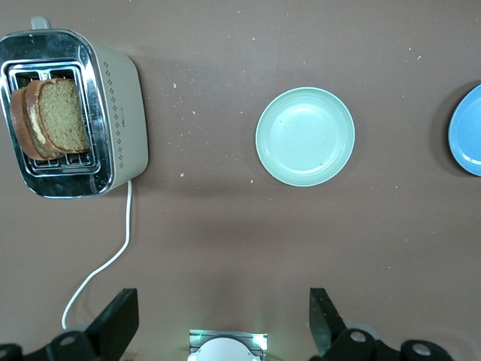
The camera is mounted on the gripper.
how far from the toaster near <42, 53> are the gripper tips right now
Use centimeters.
around 44.1 cm
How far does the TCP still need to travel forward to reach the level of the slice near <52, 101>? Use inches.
around 9.9 in
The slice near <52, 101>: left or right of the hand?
left
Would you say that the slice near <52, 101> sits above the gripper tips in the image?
yes
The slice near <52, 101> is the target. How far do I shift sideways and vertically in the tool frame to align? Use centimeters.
left: 25.5 cm, then up: 15.5 cm
